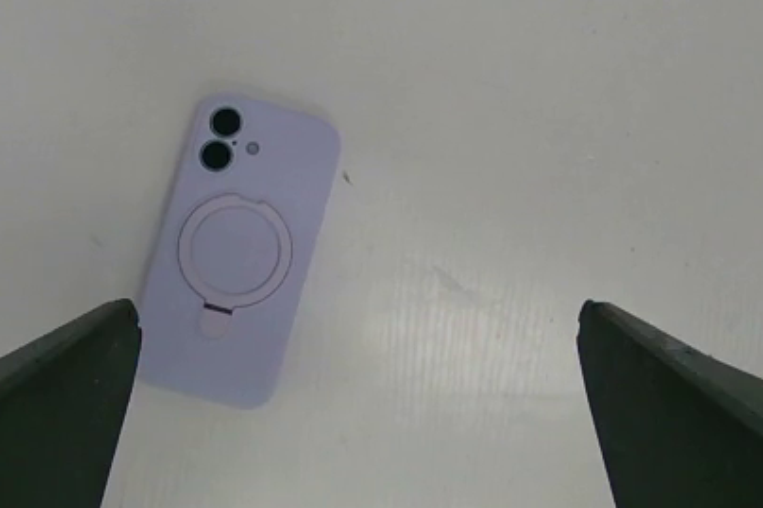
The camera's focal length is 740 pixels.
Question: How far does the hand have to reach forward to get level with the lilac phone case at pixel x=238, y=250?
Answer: 148 millimeters

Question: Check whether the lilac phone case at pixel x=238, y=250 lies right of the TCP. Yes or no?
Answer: No

